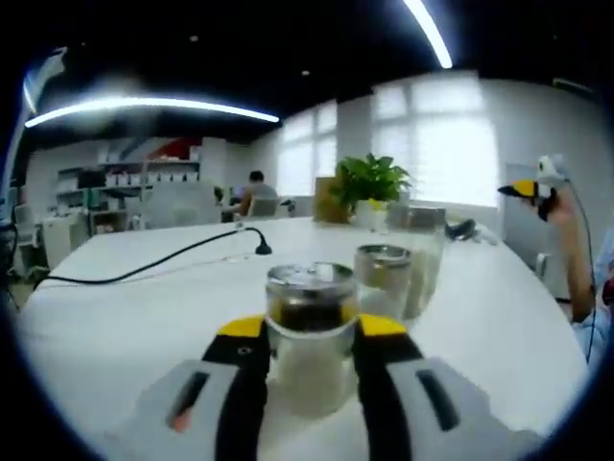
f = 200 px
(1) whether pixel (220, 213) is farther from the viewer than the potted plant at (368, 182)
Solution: Yes.
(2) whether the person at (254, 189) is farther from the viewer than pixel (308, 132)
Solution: No.
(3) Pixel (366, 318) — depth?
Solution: From the lens, pixel (366, 318) is about 10.3 cm away.
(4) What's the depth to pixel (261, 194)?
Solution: Pixel (261, 194) has a depth from the camera of 256.8 cm.
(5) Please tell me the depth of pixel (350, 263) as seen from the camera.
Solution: From the viewpoint of this photo, pixel (350, 263) is 39.4 cm away.
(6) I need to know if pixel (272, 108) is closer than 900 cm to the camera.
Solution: Yes.
